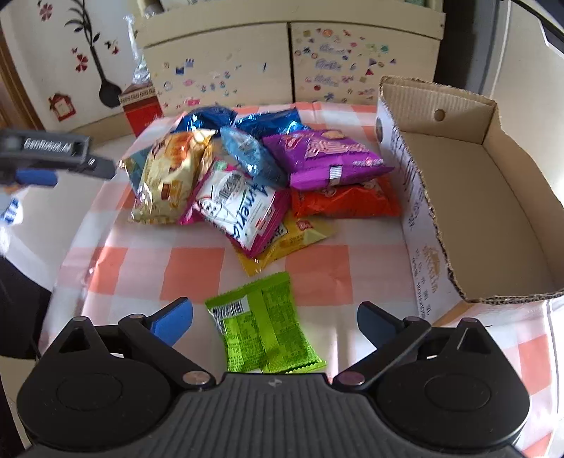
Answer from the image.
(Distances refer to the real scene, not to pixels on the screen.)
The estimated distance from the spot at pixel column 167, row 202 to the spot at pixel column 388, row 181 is 219 mm.
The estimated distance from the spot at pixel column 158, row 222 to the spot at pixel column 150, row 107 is 556 mm.
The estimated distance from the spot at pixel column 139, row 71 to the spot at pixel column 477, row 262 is 858 mm.
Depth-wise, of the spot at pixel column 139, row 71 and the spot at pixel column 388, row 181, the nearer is the spot at pixel column 388, row 181.
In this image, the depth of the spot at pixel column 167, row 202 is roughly 237 mm.
